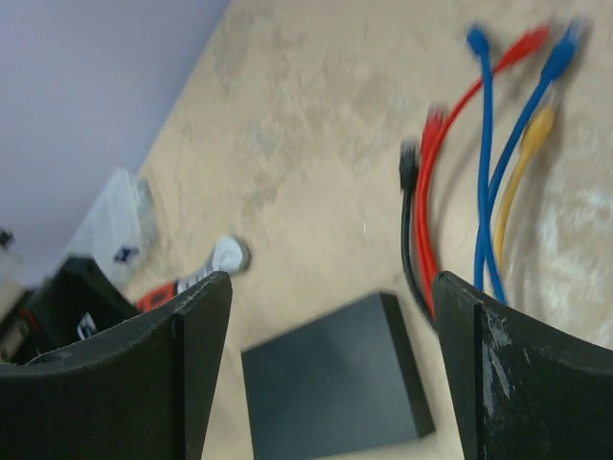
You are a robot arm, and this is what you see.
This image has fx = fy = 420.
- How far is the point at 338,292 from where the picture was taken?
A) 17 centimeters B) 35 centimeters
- B) 35 centimeters
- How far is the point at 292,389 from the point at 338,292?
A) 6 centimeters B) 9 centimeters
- B) 9 centimeters
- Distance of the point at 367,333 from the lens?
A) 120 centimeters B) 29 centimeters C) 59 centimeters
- B) 29 centimeters
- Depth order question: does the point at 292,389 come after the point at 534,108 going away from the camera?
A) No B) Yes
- B) Yes
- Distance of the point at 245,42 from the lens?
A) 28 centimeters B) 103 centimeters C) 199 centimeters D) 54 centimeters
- D) 54 centimeters
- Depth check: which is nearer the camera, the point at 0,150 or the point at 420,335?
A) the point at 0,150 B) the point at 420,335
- B) the point at 420,335
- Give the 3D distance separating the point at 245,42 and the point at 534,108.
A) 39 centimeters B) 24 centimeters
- A) 39 centimeters
